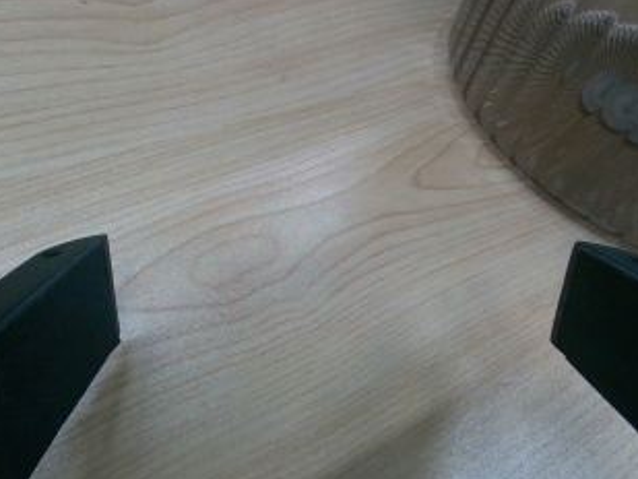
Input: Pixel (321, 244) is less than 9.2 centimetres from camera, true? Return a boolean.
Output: False
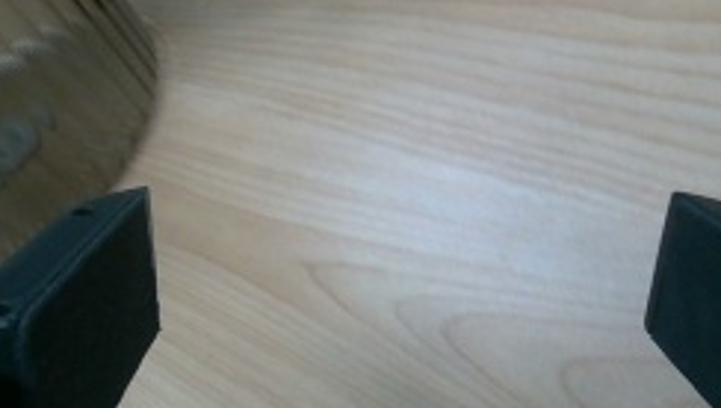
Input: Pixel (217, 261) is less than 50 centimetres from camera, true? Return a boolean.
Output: True
